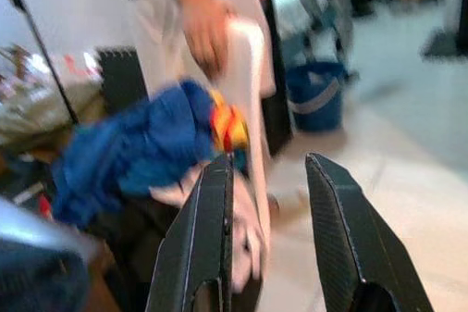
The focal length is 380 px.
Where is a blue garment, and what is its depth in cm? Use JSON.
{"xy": [141, 149], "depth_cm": 50.3}
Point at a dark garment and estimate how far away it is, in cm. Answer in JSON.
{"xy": [10, 291], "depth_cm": 22.2}
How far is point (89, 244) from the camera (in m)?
0.30
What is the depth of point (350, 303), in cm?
7.0
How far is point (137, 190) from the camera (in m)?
0.48
